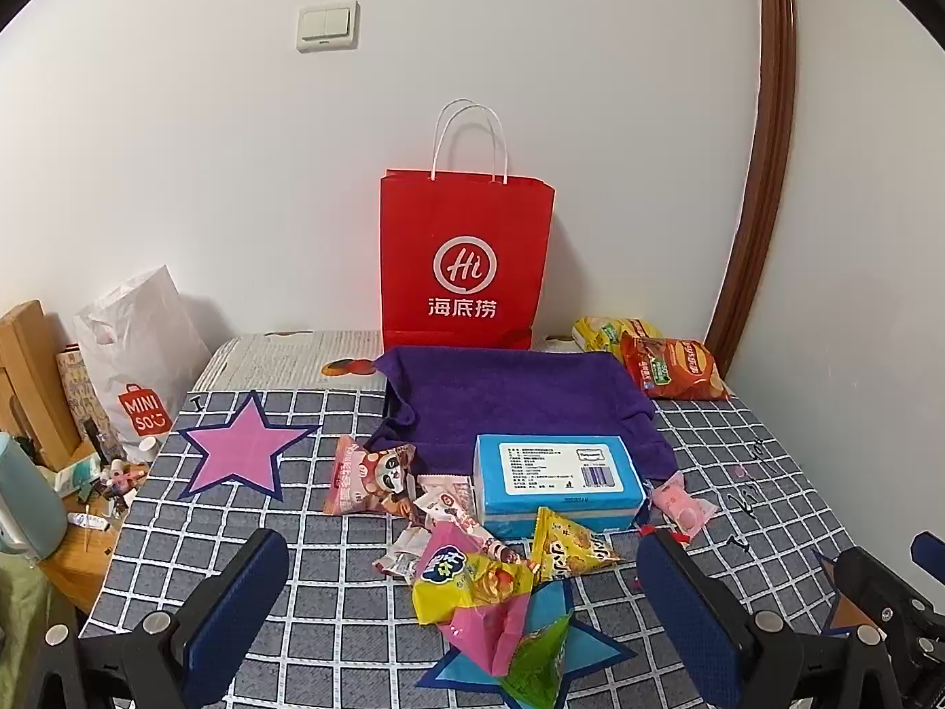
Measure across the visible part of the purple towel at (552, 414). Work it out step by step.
Real span: about 33.6 cm
Opposite edges: (390, 408), (653, 418)
Apparent span = sqrt((653 - 390)^2 + (418 - 408)^2) = 263 px
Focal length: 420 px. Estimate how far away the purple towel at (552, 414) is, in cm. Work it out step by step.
Depth = focal length * real span / apparent span = 420 * 33.6 / 263 = 53.7 cm
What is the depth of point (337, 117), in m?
0.480
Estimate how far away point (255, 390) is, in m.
0.518
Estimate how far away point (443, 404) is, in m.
0.539
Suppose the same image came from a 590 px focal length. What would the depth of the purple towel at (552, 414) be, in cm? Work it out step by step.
Depth = focal length * real span / apparent span = 590 * 33.6 / 263 = 75.4 cm
